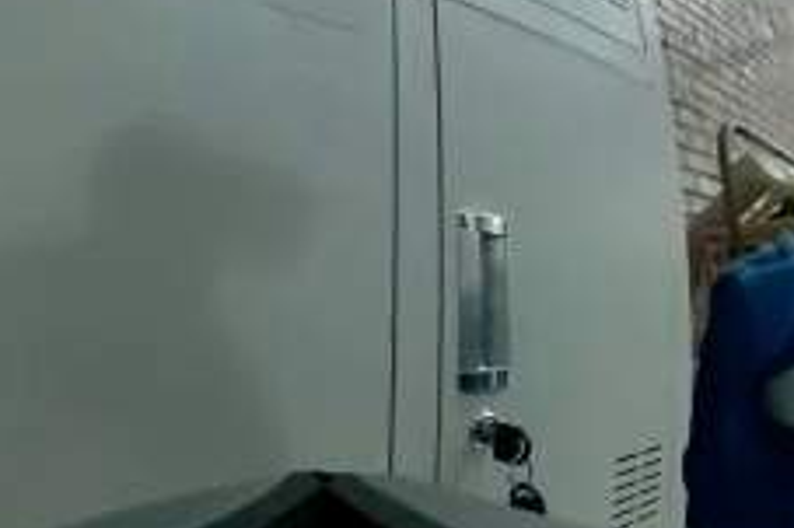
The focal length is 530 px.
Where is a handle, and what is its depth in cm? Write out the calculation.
Location: (484, 232)
Edges: (484, 215), (484, 389)
Size in the image = 389 - 215 = 174 px
Actual size ≈ 10.7 cm
Depth = focal length × actual size / size in the image = 530 × 10.7 / 174 = 32.6 cm
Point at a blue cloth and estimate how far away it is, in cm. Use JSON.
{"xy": [764, 487], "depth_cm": 17.0}
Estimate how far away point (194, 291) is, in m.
0.236
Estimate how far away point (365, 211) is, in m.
0.282
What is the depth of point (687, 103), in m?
1.477
